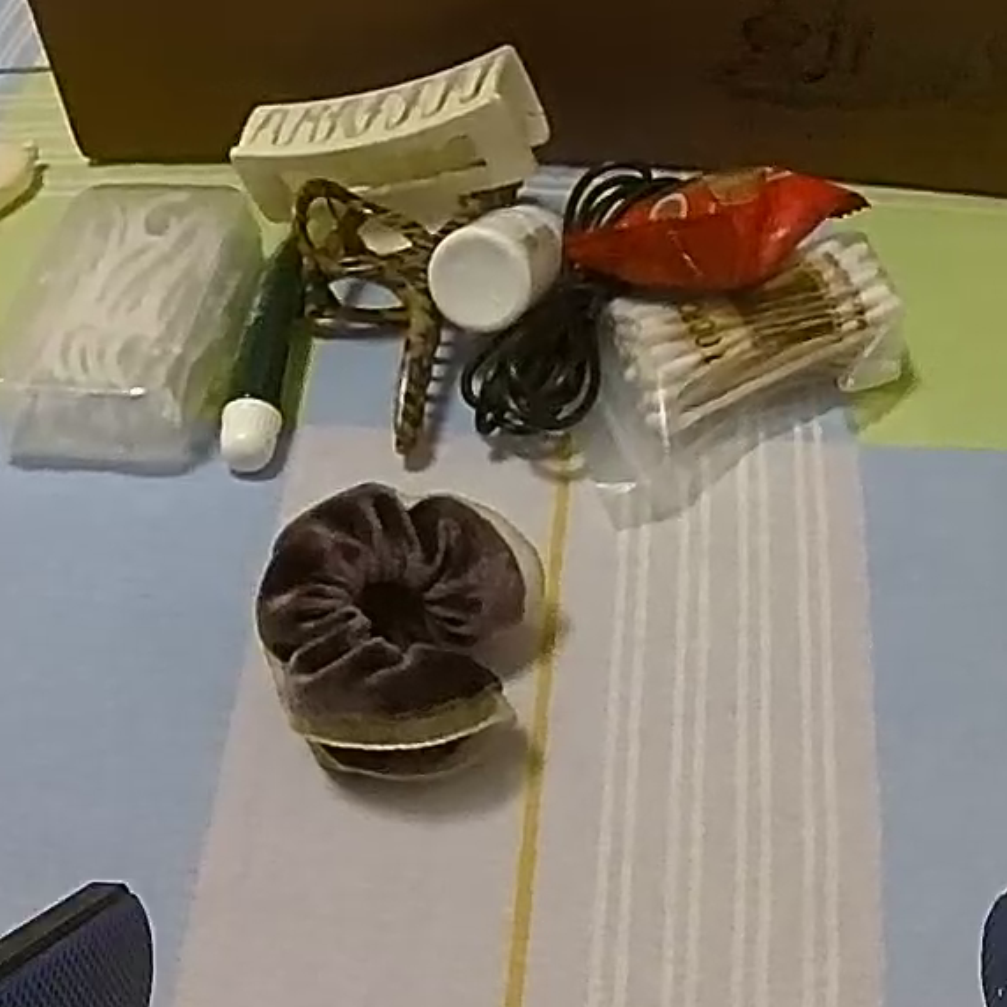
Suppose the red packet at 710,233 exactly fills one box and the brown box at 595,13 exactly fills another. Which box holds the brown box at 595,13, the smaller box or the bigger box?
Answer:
The bigger box
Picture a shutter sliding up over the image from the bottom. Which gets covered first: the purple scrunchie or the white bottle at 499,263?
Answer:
The purple scrunchie
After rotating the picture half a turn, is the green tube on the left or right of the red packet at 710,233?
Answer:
Right
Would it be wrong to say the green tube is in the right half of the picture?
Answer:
Yes
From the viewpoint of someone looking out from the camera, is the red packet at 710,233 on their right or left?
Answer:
Right
